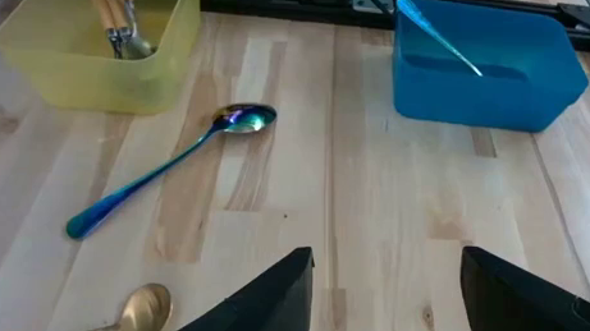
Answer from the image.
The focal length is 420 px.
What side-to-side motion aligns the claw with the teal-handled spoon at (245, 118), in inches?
4.5 in to the left
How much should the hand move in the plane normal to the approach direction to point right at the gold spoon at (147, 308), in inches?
5.9 in to the left / 4.4 in down
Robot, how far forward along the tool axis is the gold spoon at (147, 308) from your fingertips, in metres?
about 0.135 m
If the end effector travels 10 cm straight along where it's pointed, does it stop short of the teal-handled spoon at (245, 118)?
yes
